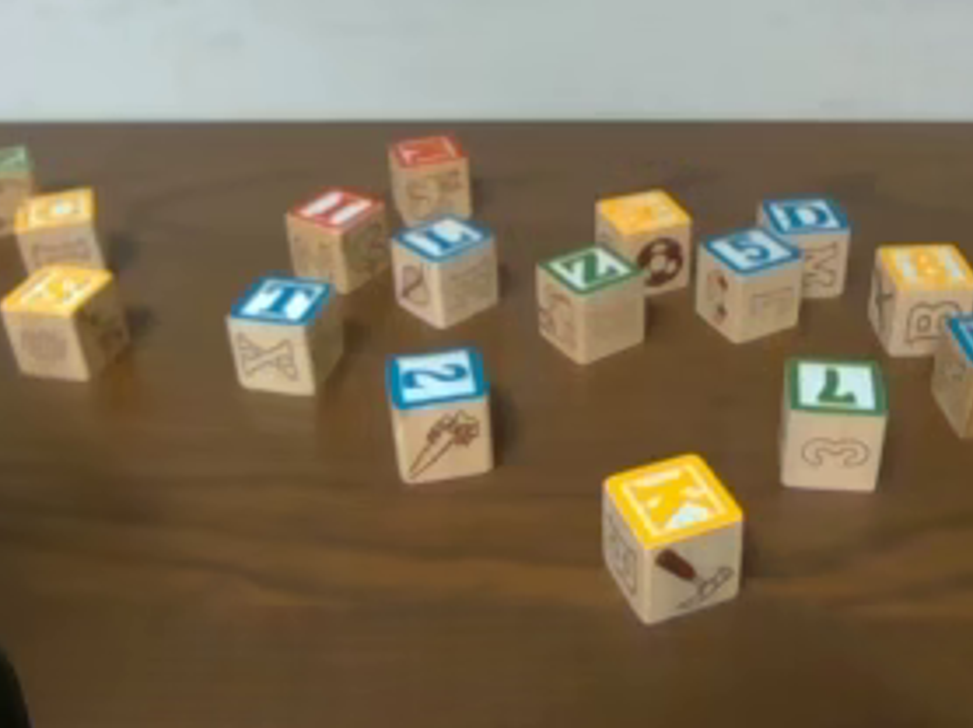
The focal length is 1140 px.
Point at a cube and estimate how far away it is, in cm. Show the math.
Location: (670, 509)
Opposite edges: (653, 463), (695, 611)
Size in pixels = √((695 − 653)² + (611 − 463)²) = 154 px
True size ≈ 4.2 cm
Depth = focal length × true size / size in pixels = 1140 × 4.2 / 154 = 31.1 cm
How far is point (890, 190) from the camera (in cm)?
54.4
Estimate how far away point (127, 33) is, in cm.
59.8
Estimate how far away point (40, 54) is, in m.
0.605
